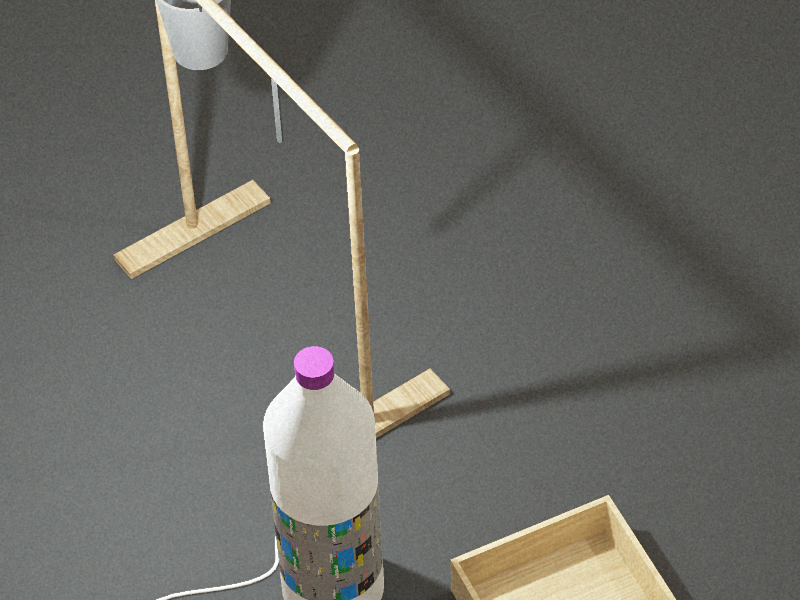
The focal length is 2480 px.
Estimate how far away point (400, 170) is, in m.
2.435
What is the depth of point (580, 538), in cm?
214.6
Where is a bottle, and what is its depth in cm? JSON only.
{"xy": [324, 485], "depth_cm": 193.9}
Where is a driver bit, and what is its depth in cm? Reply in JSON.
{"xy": [277, 111], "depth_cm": 204.5}
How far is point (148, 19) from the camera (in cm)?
258.1
